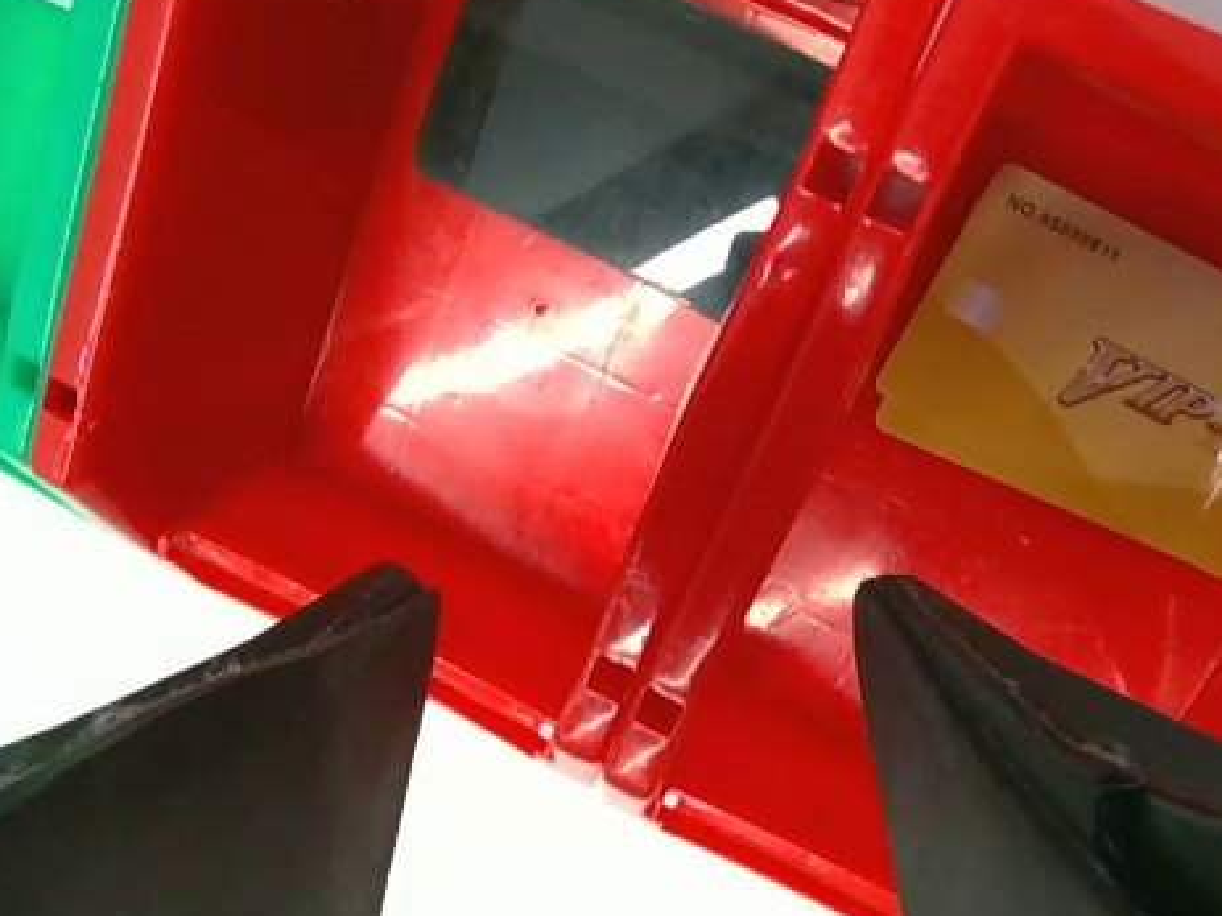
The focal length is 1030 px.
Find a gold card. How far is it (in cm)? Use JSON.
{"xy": [1078, 362], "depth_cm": 21.3}
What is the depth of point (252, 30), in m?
0.181
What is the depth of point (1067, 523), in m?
0.225
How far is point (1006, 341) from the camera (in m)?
0.215
